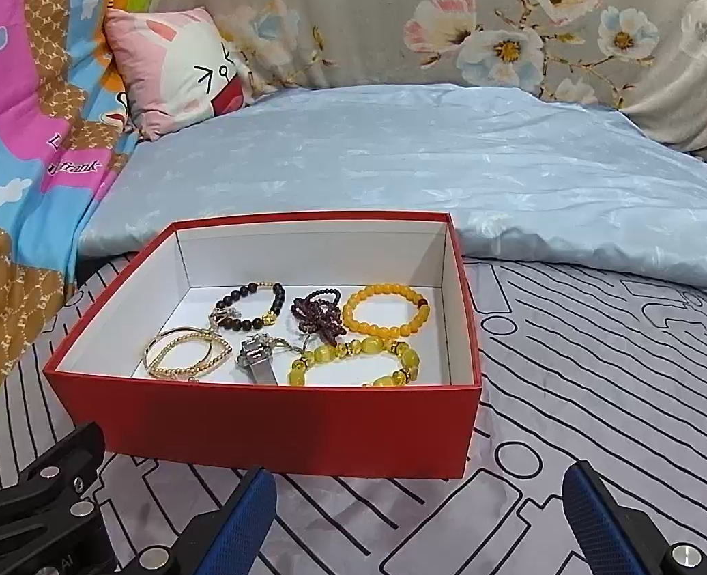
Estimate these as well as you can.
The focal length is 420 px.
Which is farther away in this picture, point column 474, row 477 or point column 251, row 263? Point column 251, row 263
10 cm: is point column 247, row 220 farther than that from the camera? Yes
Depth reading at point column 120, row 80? 75.8 cm
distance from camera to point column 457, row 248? 26.6 cm
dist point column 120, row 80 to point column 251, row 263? 75.8 cm
